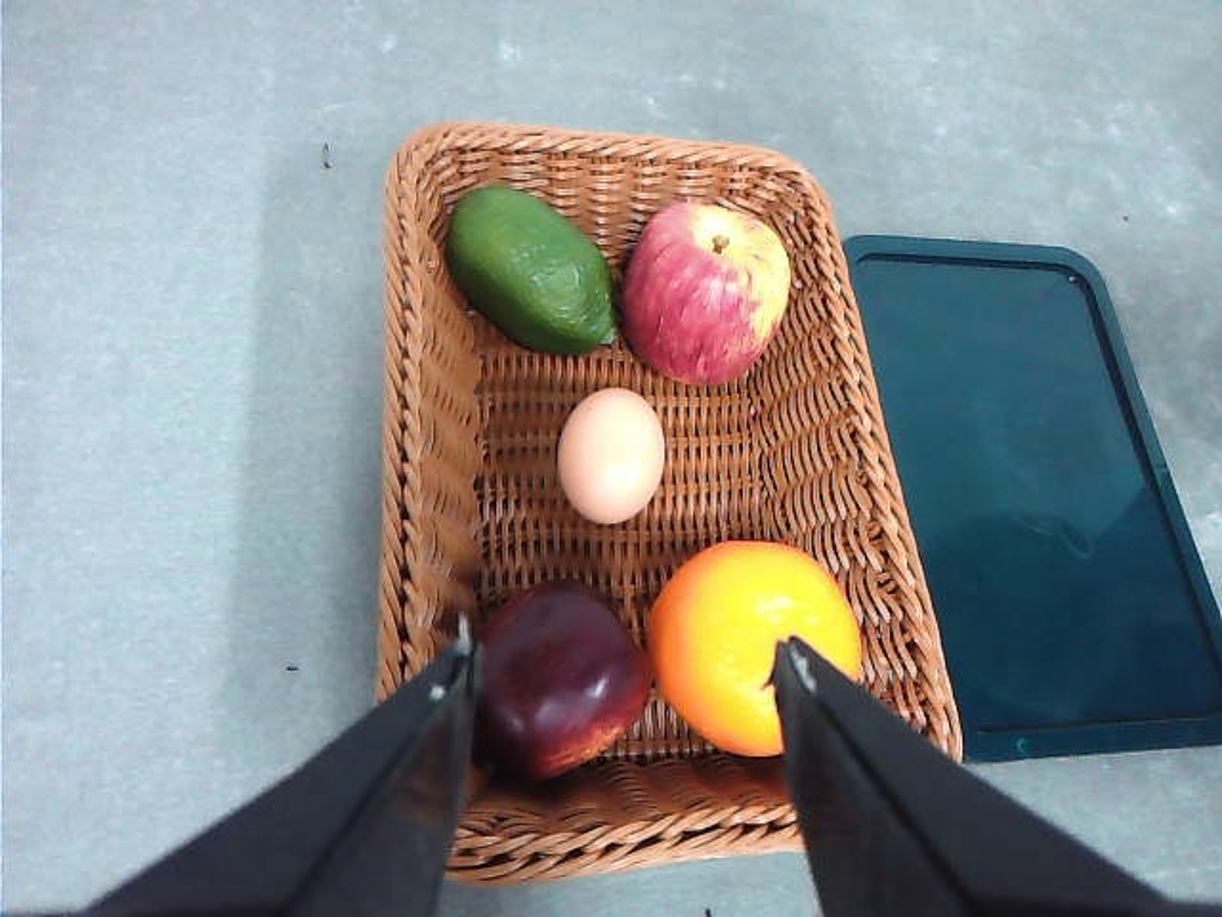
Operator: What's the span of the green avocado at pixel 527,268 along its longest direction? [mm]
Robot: 85 millimeters.
